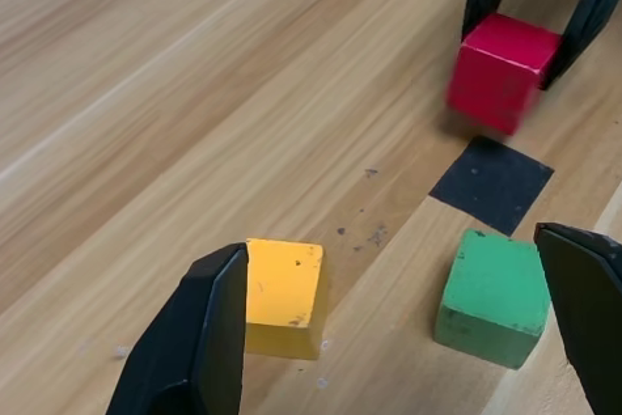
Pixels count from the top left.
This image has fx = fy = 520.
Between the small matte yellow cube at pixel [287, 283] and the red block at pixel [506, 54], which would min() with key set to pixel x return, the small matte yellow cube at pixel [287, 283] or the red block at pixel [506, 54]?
The small matte yellow cube.
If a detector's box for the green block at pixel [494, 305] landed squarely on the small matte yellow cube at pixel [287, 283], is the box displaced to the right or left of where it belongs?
Left.
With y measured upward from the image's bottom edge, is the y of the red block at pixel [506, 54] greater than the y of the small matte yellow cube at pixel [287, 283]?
Yes.
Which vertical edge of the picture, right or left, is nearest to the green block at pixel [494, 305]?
Right.
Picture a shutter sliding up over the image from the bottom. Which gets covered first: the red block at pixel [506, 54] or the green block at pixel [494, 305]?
The green block.
